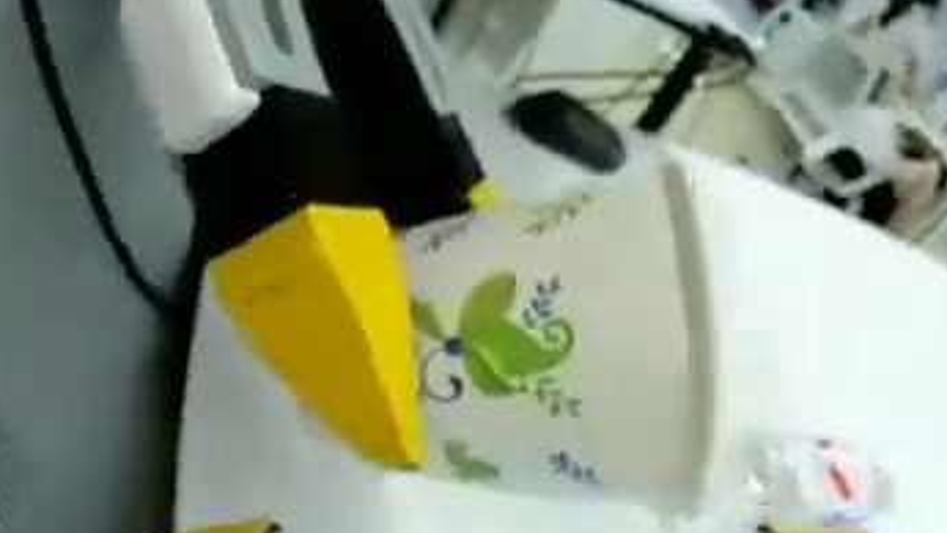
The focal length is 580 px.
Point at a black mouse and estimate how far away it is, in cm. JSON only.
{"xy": [561, 122], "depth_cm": 44.7}
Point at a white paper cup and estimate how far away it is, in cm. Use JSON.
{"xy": [561, 314], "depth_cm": 9.9}
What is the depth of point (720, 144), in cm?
291.3
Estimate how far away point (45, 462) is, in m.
0.15
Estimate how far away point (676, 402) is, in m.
0.09
